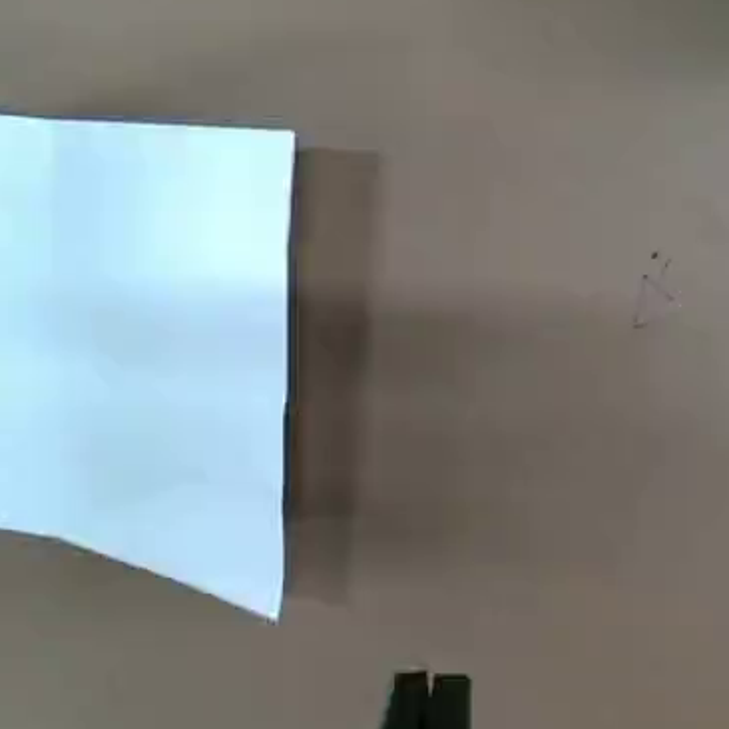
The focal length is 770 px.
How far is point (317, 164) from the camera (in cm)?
33.1
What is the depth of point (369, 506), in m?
0.360
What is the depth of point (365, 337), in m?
0.343
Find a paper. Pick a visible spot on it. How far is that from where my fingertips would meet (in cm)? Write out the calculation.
Where the fingertips would meet: pixel (434, 707), depth ≈ 15.6 cm
Paper: pixel (64, 289), depth ≈ 37.0 cm
Forward = object depth - fingertip depth = 37.0 - 15.6 = 21.4 cm
Right of the fingertips ≈ -19.0 cm
Down from the fingertips ≈ -12.6 cm
Straight-line distance = √(forward² + right² + down²) = √(21.4² + (-19.0)² + (-12.6)²) = 31.3 cm
